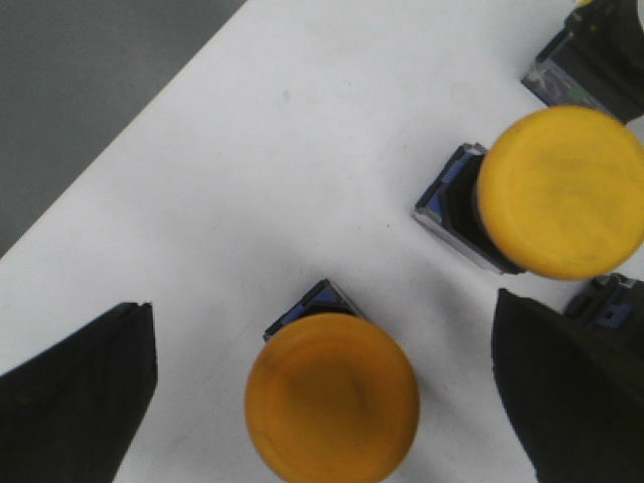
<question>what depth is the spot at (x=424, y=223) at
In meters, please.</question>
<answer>roughly 0.179 m</answer>
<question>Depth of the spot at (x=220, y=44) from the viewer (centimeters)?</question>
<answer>roughly 18.7 cm</answer>
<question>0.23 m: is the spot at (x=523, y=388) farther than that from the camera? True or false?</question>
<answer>false</answer>
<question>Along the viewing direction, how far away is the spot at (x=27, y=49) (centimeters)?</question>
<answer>roughly 96.0 cm</answer>
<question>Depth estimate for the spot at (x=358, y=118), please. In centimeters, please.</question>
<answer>roughly 18.4 cm</answer>
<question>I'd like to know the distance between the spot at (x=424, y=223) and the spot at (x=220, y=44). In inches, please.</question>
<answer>roughly 4.0 in</answer>
